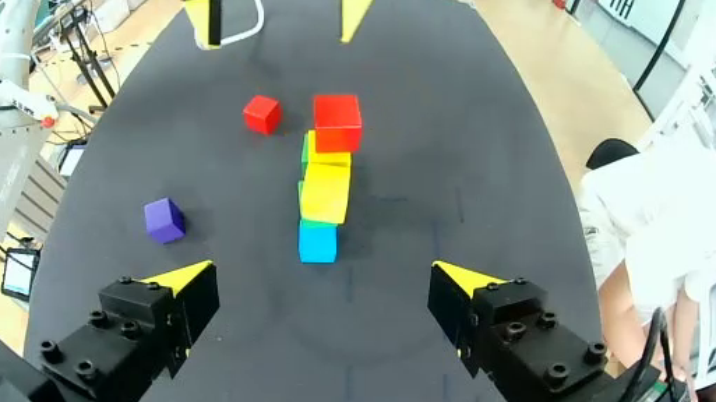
Distance between the purple cube @ x=165, y=225 and the yellow cube @ x=327, y=183 please
(Unit: cm) Round it. Leave out the unit.
=> 16
how wide would u say the red cube @ x=339, y=120 is
(Unit: cm) Round it. Leave out the unit.
=> 3
What's nearer the camera in this picture, the blue cube @ x=317, y=239 or the red cube @ x=339, y=120?
=> red cube
